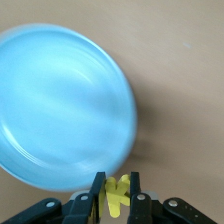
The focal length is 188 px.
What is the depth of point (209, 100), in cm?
22.7
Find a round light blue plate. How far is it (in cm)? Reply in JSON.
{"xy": [45, 105], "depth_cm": 23.5}
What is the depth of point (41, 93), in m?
0.232
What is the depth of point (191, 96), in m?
0.227
